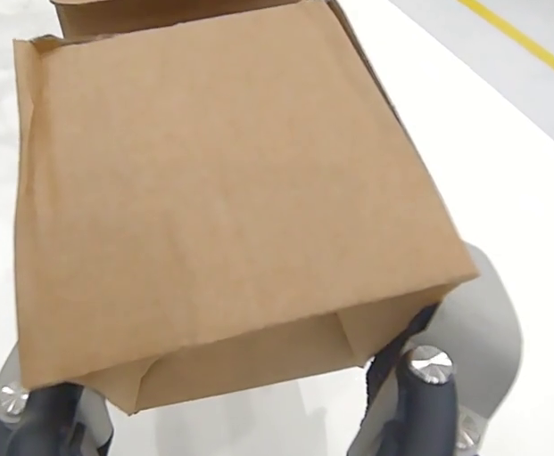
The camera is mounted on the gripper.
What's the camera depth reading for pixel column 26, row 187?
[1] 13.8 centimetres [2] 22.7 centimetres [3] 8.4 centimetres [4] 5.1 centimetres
3
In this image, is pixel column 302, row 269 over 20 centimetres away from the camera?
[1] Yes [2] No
2
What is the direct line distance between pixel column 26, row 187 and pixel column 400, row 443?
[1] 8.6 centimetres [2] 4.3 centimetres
1
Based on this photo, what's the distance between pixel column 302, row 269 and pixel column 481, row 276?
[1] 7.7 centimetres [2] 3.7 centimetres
2
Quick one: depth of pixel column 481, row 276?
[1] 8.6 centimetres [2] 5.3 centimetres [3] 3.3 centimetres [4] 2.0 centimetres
1
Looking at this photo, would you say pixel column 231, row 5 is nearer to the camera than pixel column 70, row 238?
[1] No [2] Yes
1
